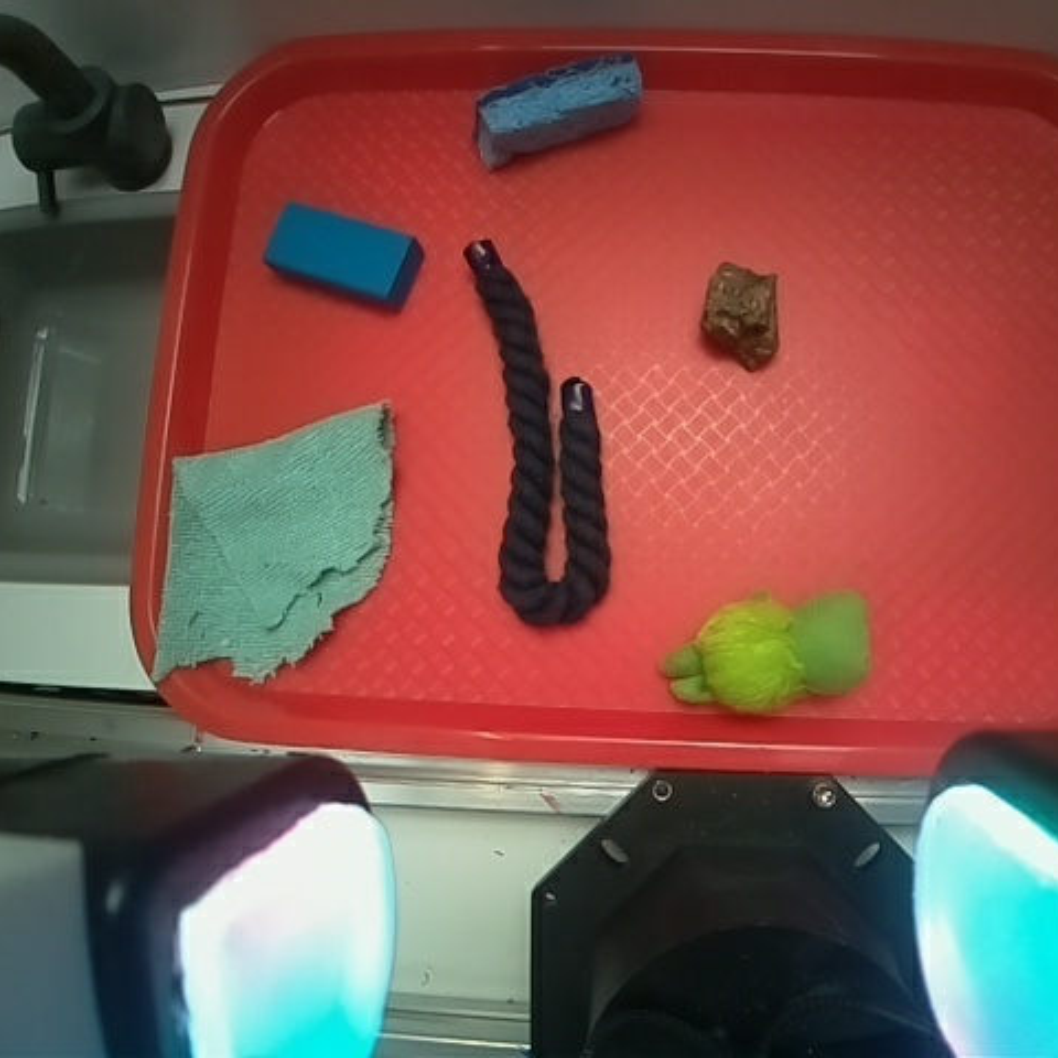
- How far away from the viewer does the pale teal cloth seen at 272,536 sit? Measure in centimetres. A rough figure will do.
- 32 cm
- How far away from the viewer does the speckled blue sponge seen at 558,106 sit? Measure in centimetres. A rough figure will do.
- 32 cm
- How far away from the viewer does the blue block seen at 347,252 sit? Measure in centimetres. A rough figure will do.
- 33 cm
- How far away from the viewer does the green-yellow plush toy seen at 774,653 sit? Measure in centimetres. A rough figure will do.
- 29 cm
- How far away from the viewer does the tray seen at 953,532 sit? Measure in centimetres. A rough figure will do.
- 32 cm
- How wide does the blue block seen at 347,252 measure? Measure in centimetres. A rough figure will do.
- 4 cm
